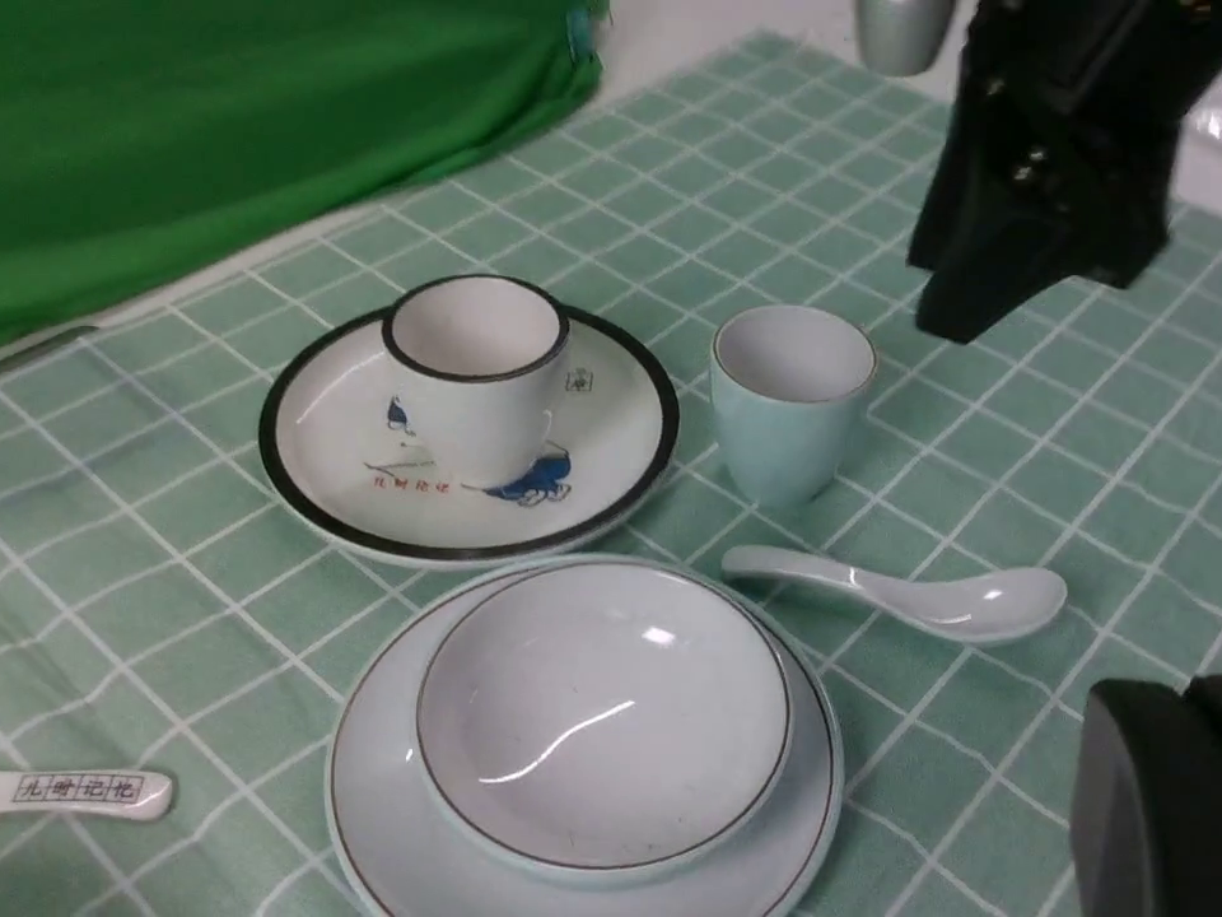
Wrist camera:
If the photo were rotated 180 degrees, which side of the small handleless pale blue cup near (792, 354) would the white black-rimmed cup near (475, 329) be on, left or right?
[A] right
[B] left
[A]
If this image were projected onto a thin screen and watched from in front of the screen, would the white black-rimmed cup near (475, 329) appear to the right or left of the small handleless pale blue cup near (792, 354)?
[A] left
[B] right
[A]
